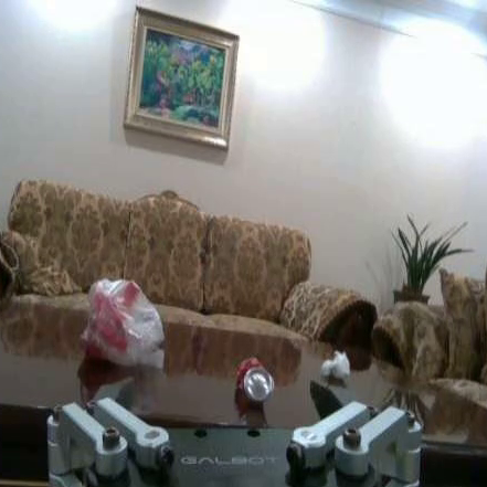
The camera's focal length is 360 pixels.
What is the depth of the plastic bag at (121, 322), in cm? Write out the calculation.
Physical span: about 16.2 cm
Endpoints: (89, 319), (161, 326)
Span in the image = sqrt((161 - 89)^2 + (326 - 319)^2) = 72 px
Distance from the camera = focal length * physical span / span in the image = 360 * 16.2 / 72 = 81.0 cm
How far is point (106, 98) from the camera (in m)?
2.639
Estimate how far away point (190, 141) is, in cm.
274.8
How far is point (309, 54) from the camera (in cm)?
286.9
